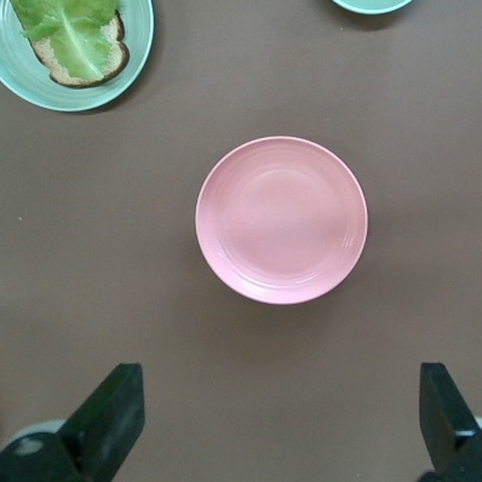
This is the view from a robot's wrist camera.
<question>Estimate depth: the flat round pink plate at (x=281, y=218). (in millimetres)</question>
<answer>~563 millimetres</answer>
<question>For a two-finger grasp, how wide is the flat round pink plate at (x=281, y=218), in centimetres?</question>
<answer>~19.9 centimetres</answer>
